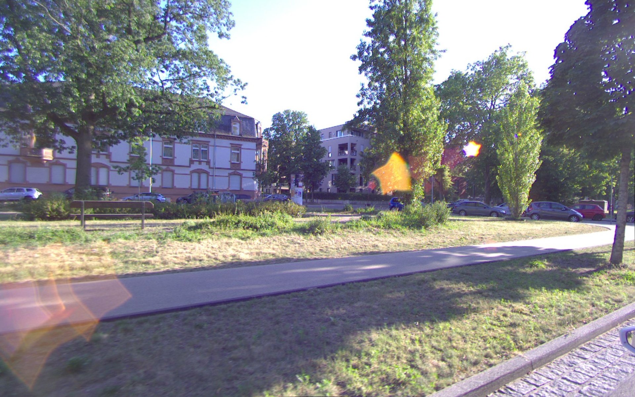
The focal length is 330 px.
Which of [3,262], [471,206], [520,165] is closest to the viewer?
[3,262]

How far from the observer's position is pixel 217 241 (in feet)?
26.2

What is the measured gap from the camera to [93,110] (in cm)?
2327

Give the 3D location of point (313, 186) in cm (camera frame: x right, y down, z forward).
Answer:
(-110, -251, 5844)

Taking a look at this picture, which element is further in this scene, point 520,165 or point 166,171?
point 166,171

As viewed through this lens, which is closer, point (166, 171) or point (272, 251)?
point (272, 251)

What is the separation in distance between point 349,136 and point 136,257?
60284mm

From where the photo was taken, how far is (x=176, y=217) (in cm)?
1437

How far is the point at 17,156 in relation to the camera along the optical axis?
35868 millimetres

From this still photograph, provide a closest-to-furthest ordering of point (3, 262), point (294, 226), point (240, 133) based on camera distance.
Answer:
point (3, 262) → point (294, 226) → point (240, 133)

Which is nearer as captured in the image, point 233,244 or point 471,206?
point 233,244

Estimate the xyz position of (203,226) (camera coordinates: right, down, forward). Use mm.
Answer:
(-3316, 707, 9269)

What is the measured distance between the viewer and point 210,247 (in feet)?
24.5

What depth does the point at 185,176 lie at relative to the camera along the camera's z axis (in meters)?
43.9

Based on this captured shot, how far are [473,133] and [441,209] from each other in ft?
85.1

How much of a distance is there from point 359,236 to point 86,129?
2345 cm

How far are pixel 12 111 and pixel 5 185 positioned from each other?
20052 mm

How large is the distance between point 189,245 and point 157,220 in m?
5.80

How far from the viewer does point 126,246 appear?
6.86 m

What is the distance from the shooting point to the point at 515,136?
20177 millimetres

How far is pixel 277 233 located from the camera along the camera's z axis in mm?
9303

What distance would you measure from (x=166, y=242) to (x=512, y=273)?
7391mm

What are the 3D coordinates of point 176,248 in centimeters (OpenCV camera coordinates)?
(-313, 100, 710)
